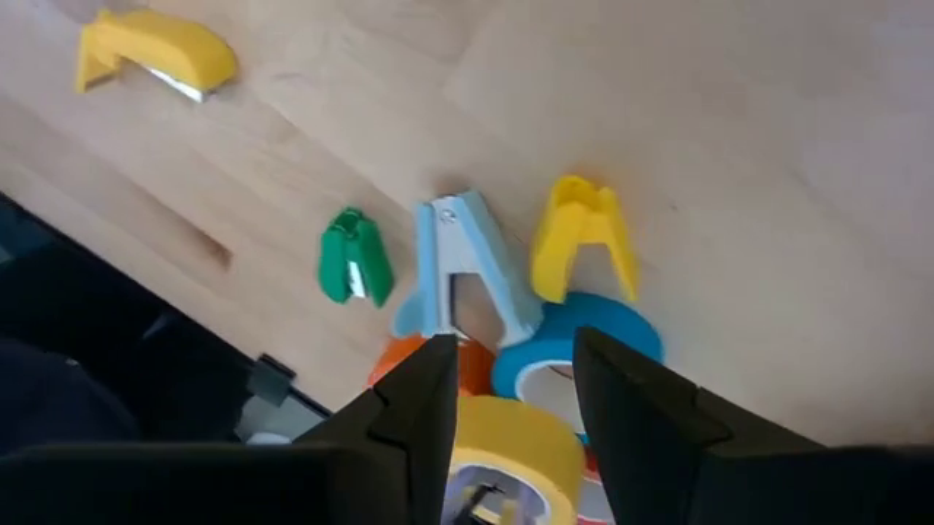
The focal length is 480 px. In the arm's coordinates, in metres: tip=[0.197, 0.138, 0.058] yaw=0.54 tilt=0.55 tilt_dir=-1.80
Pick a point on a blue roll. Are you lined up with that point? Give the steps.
Blue roll: at (559, 324)
Spot straight below the gripper: (561, 241)
Error right in the picture ≈ 0.004 m
Error up in the picture ≈ -0.038 m
Picture right, in the arm's axes = (cos(yaw), sin(yaw)) = (cos(0.54), sin(0.54)) = (0.858, 0.514)
Picture up, in the arm's axes = (-sin(yaw), cos(yaw)) = (-0.514, 0.858)
Move = error right · picture right + error up · picture up = 0.004 · (0.858, 0.514) + (-0.038) · (-0.514, 0.858) = (0.023, -0.031) m
New position = tip + move = (0.197, 0.138) + (0.023, -0.031) = (0.220, 0.107) m
Distance to move = √(0.023² + (-0.031)²) = 0.039 m
Lined up (within 0.02 m)? 0.039 ≥ 0.02, so no
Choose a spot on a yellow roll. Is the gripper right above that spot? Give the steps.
Yellow roll: at (510, 446)
Spot straight below the gripper: (561, 241)
Error right in the picture ≈ -0.001 m
Error up in the picture ≈ -0.078 m
Picture right, in the arm's axes = (cos(yaw), sin(yaw)) = (cos(0.54), sin(0.54)) = (0.858, 0.514)
Picture up, in the arm's axes = (-sin(yaw), cos(yaw)) = (-0.514, 0.858)
Move = error right · picture right + error up · picture up = -0.001 · (0.858, 0.514) + (-0.078) · (-0.514, 0.858) = (0.039, -0.067) m
New position = tip + move = (0.197, 0.138) + (0.039, -0.067) = (0.236, 0.071) m
Distance to move = √(0.039² + (-0.067)²) = 0.078 m
Lined up (within 0.02 m)? 0.078 ≥ 0.02, so no
